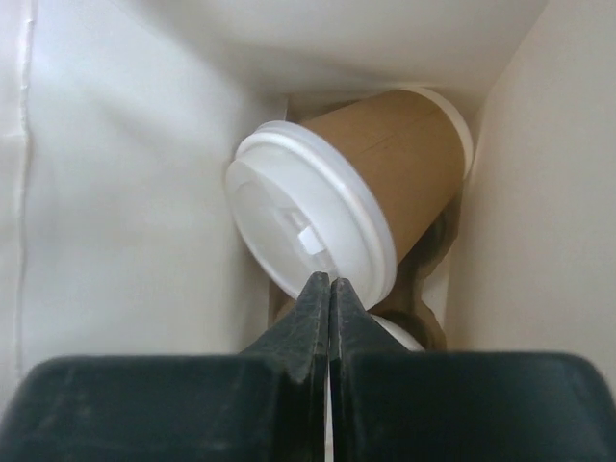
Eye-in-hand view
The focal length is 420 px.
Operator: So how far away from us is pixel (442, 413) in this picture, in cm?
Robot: That's 3.0 cm.
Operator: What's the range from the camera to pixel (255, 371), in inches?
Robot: That's 1.4 in.
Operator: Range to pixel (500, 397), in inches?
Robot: It's 1.2 in away.
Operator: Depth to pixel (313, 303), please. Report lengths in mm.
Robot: About 113 mm from the camera.
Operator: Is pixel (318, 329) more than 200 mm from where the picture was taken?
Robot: no
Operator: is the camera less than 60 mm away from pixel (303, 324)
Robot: no
